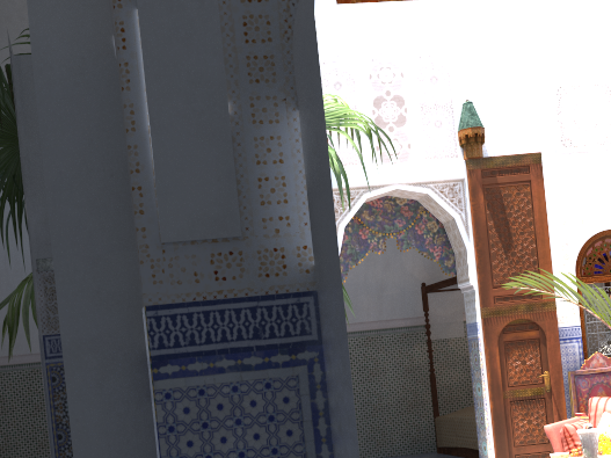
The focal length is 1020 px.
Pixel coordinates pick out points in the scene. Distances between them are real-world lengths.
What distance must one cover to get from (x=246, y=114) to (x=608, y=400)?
5.67 metres

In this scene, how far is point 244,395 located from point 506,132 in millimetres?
6657

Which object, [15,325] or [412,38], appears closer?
[15,325]

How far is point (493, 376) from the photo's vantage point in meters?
7.71

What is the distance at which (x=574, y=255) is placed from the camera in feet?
26.5

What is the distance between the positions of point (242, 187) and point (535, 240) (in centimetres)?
638

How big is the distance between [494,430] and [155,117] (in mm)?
6340

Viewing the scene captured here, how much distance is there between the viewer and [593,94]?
327 inches

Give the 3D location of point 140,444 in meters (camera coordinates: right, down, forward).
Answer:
(-0.29, 0.38, 1.77)

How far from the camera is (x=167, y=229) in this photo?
1.76 metres

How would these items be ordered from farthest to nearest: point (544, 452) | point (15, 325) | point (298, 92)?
point (544, 452), point (15, 325), point (298, 92)

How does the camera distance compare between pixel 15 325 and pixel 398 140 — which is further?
pixel 398 140

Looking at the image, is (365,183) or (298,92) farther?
(365,183)

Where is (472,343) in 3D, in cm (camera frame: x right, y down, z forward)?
(130, 90, 799)

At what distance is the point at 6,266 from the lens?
32.3 feet

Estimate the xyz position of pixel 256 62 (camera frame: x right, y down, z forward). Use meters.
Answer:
(-0.09, -0.29, 1.85)

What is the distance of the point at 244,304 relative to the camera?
1775 mm

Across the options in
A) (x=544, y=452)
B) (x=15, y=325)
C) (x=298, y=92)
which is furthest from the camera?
(x=544, y=452)

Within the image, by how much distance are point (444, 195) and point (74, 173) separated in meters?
6.30

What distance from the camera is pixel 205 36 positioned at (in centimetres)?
183

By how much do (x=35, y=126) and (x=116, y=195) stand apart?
7.65ft

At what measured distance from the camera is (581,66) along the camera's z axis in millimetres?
8334

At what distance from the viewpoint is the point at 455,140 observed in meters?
8.02
